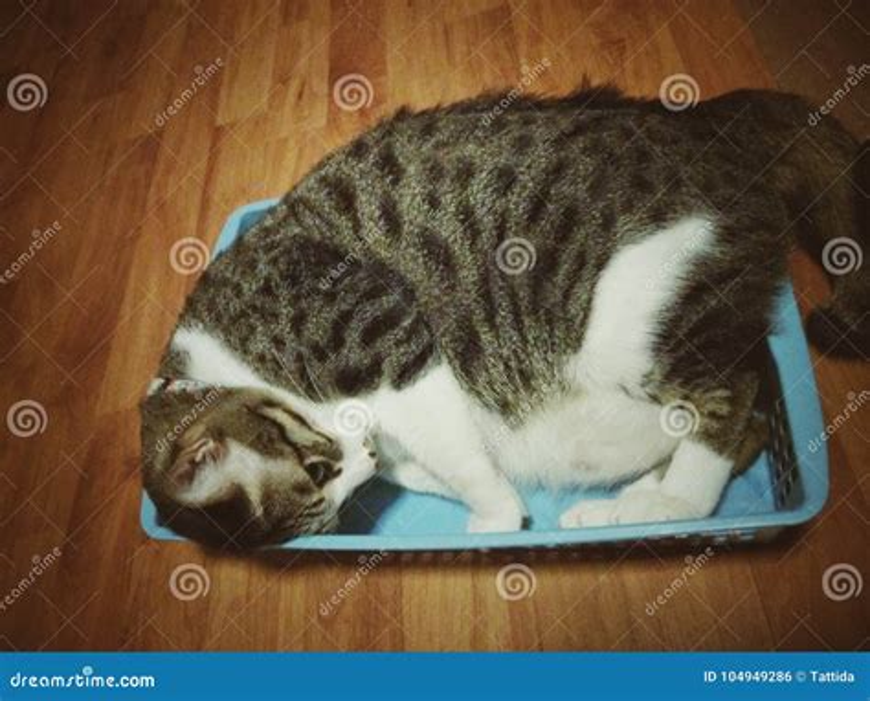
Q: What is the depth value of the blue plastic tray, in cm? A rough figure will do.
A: Approx. 48 centimeters.
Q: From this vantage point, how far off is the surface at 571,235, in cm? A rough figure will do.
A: Approx. 45 centimeters.
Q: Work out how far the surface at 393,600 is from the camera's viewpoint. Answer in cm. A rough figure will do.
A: Approx. 47 centimeters.
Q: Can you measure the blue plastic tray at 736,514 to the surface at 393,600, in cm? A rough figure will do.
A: Approx. 18 centimeters.
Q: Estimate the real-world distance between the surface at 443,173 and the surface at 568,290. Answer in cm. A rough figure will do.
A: Approx. 8 centimeters.
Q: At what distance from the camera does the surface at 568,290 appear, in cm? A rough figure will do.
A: Approx. 45 centimeters.
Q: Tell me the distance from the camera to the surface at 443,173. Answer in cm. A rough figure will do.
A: Approx. 46 centimeters.
